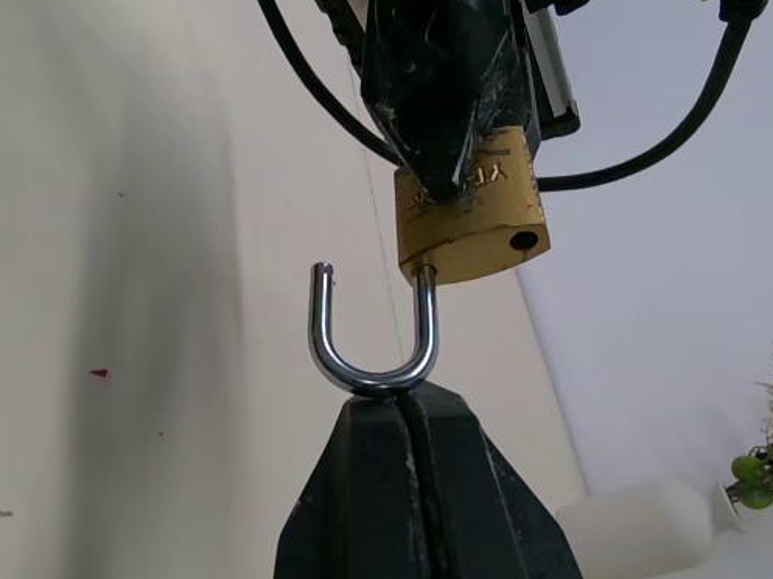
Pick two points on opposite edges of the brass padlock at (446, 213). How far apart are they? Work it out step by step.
Actual size ≈ 2.4 cm
Endpoints: (396, 226), (537, 191)
Size in the image = √((537 - 396)² + (226 - 191)²) = 145 px
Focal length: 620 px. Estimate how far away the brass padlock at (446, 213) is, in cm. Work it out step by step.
Distance = focal length × actual size / size in the image = 620 × 2.4 / 145 = 10.3 cm
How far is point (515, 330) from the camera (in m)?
0.688
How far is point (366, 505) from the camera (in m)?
0.065
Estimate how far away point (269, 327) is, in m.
0.298
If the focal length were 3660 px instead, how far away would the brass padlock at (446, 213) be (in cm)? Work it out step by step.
Distance = focal length × actual size / size in the image = 3660 × 2.4 / 145 = 60.6 cm
